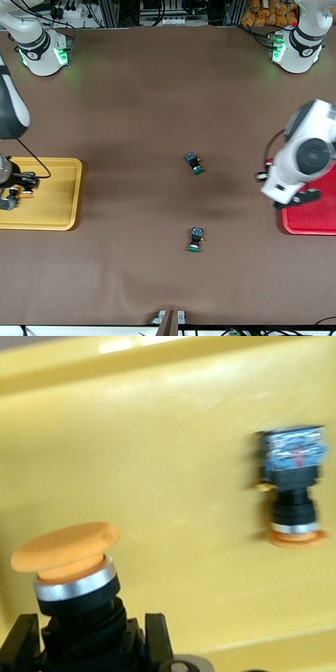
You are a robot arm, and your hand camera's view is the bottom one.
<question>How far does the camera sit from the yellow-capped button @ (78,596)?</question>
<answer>13.4 cm.</answer>
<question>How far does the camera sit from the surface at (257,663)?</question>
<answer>31.9 cm.</answer>
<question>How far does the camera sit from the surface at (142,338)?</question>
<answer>23.5 cm.</answer>
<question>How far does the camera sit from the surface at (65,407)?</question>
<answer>26.3 cm.</answer>
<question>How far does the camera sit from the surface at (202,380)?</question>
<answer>27.1 cm.</answer>
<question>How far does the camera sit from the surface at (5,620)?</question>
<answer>29.6 cm.</answer>
